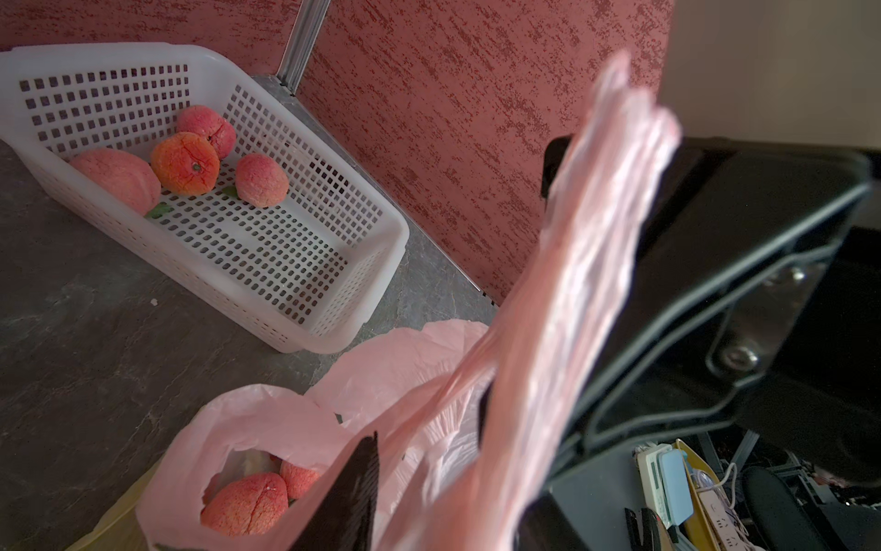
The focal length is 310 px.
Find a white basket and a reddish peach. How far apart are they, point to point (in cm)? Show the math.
White basket: at (292, 267), depth ≈ 42.8 cm
Reddish peach: at (114, 169), depth ≈ 28.5 cm
Offset in the image plane ≈ 12.7 cm
Depth offset = 42.8 − 28.5 = 14.3 cm
Total distance = √(offset in the image plane² + depth offset²) = √(12.7² + 14.3²) = 19.1 cm
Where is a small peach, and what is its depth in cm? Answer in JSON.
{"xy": [185, 161], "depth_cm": 34.7}
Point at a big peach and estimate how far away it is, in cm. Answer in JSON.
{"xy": [246, 508], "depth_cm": 25.1}
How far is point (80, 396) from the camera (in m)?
0.25
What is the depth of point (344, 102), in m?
0.70
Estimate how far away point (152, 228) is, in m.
0.25
